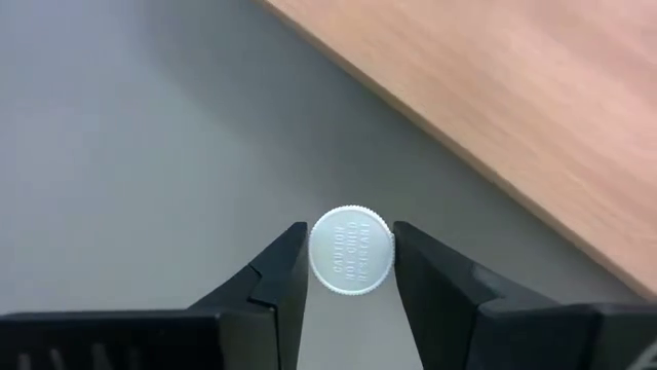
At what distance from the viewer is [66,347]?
0.115ft

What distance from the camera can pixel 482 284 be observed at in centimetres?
6.5

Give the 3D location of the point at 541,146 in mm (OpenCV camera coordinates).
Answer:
(80, -14, 122)

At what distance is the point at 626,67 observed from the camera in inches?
4.68

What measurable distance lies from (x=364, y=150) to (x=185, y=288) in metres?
0.122

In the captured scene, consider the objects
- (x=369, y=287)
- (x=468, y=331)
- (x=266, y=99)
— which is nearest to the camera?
(x=468, y=331)

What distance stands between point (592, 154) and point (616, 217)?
0.077ft

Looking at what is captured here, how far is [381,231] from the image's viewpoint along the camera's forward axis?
0.312ft

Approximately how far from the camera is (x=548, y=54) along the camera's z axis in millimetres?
123

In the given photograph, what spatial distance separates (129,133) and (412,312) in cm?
18.1

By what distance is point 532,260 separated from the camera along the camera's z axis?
159 millimetres

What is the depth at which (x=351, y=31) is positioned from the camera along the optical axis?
0.437 feet

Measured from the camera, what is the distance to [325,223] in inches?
3.82

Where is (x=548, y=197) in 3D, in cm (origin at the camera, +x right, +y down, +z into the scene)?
(8.2, 0.5, 12.1)

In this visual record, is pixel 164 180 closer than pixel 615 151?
No

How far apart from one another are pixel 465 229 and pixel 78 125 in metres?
0.225

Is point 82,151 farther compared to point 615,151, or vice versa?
point 82,151

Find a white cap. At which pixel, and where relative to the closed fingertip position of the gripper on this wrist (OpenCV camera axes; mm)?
(351,250), offset (-3, 0, -14)
